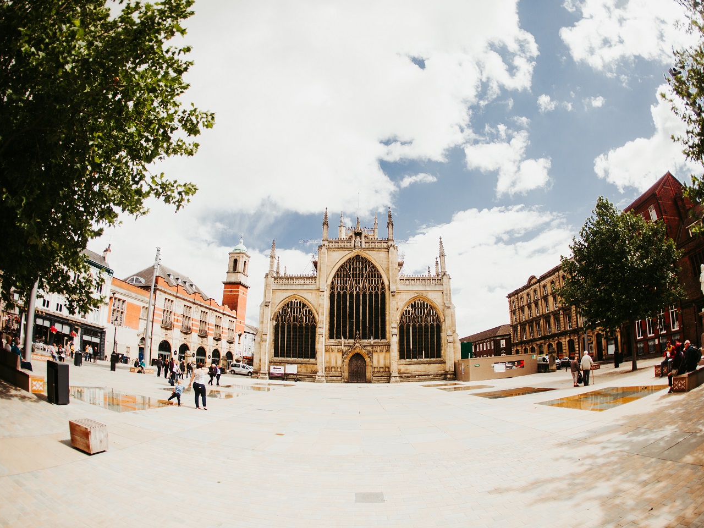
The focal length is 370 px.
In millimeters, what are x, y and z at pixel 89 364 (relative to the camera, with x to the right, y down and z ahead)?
(-20813, 8032, 29831)

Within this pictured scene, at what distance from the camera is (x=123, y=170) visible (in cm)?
1103

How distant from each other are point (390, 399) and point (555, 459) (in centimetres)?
1405

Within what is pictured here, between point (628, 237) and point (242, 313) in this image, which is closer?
point (628, 237)

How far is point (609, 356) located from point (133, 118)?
155 feet

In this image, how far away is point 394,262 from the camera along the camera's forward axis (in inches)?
1725

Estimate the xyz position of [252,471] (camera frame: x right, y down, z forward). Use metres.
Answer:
(-1.86, 3.87, 6.96)

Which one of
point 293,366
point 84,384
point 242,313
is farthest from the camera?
point 242,313

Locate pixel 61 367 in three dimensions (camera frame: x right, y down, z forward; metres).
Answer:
(-8.58, 3.07, 11.12)

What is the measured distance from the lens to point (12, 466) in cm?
639

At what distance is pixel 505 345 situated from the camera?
72.1 meters

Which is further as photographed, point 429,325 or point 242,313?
point 242,313

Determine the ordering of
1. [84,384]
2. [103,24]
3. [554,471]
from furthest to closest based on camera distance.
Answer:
[84,384]
[103,24]
[554,471]

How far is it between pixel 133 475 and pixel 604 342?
1884 inches

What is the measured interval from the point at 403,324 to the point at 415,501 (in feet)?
124

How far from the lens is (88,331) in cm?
3756

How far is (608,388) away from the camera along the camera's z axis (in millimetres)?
16896

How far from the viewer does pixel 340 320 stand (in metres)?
43.1

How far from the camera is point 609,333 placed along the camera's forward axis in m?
25.4

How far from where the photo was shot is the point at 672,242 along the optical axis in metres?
24.1

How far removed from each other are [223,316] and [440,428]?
53667 mm

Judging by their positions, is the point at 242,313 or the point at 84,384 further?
the point at 242,313

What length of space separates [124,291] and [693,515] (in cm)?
4785
